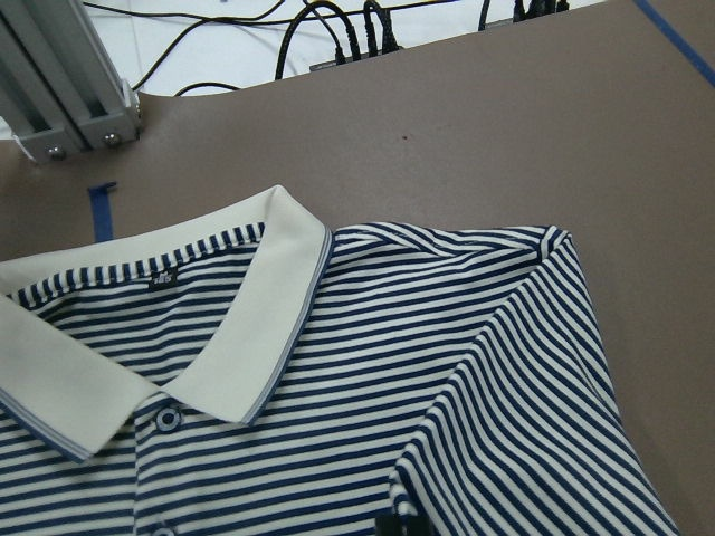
**How far is the point at (x=560, y=481) from where the picture was taken? (in inches) Roughly is fine. Spell it out.**
eight inches

**How far is the point at (x=308, y=319) from where the picture was taken? (in inches) Roughly is fine. Spell it out.**
ten inches

**How far is the point at (x=690, y=203) from where the picture was taken? (in inches) Roughly is fine. Spell it out.**
twelve inches

**How far is the point at (x=635, y=77) from where the picture was taken? (in inches) Roughly is fine. Spell it out.**
fourteen inches

